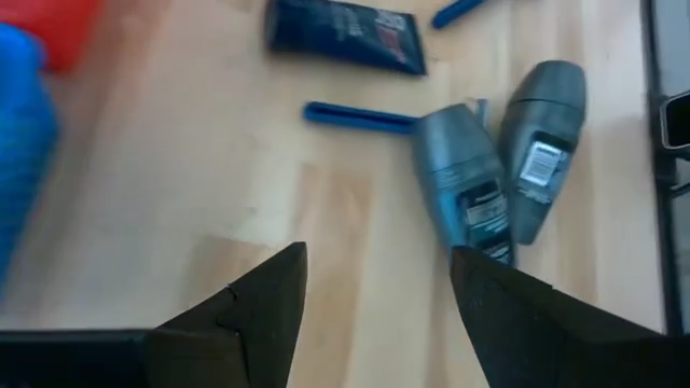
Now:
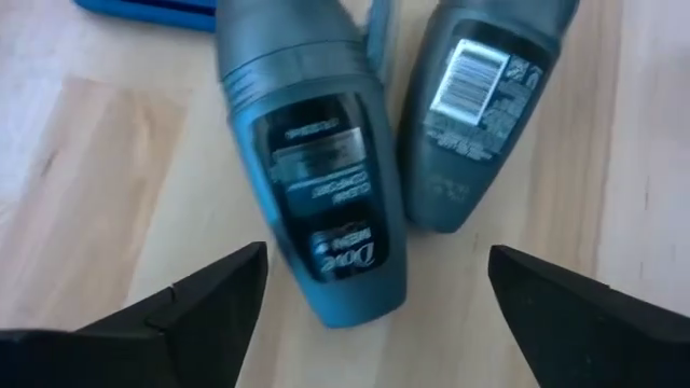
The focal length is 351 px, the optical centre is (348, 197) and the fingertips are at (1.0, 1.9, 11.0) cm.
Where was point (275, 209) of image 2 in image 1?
[463, 239]
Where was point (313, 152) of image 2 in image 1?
[485, 209]
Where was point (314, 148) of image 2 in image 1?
[486, 206]
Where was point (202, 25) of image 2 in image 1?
[384, 128]
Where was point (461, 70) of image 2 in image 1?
[537, 158]
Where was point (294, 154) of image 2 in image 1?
[477, 210]
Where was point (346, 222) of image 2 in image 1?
[497, 243]
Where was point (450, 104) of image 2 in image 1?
[531, 175]
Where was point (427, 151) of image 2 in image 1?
[520, 201]
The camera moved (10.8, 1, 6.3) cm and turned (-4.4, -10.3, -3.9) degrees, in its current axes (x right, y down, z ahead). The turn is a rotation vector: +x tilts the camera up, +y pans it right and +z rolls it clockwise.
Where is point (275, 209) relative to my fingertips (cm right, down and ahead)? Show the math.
In image 1: (463, 239)
Lens distortion: small
With the camera's turn undone = (463, 239) rotated by (4.4, 10.3, 3.9) degrees = (534, 225)
Shift in x = 534 − 275 = 259 px
Pixels from centre = 534 − 348 = 186 px
Depth = (focal length × move right − pixels from centre × move ahead) / shift = (351 × 10.8 − 186 × 6.3) / 259 = (3790.8 − 1171.8) / 259 = 2619 / 259 = 10.1 cm
Right of the camera = (x − centre x) × depth / focal length = (275 − 348) × 10.1 / 351 = -2.1 cm
Down from the camera = (y − centre y) × depth / focal length = (209 − 197) × 10.1 / 351 = 0.3 cm
From the fingertips = (right, down, depth) − fingertips = (-2.1, 0.3, 10.1) − (1.0, 1.9, 11.0) = (-3.1, -1.6, -0.9) cm
Between the fingers? maybe
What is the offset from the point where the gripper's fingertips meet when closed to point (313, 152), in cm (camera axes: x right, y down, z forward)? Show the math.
In image 1: (485, 209)
Lens distortion: small
With the camera's turn undone = (485, 209) rotated by (4.4, 10.3, 3.9) degrees = (564, 194)
Shift in x = 564 − 313 = 251 px
Pixels from centre = 564 − 348 = 216 px
Depth = (focal length × move right − pixels from centre × move ahead) / shift = (351 × 10.8 − 216 × 6.3) / 251 = (3790.8 − 1360.8) / 251 = 2430 / 251 = 9.7 cm
Right of the camera = (x − centre x) × depth / focal length = (313 − 348) × 9.7 / 351 = -1.0 cm
Down from the camera = (y − centre y) × depth / focal length = (152 − 197) × 9.7 / 351 = -1.2 cm
From the fingertips = (right, down, depth) − fingertips = (-1.0, -1.2, 9.7) − (1.0, 1.9, 11.0) = (-2.0, -3.1, -1.3) cm
Between the fingers? no
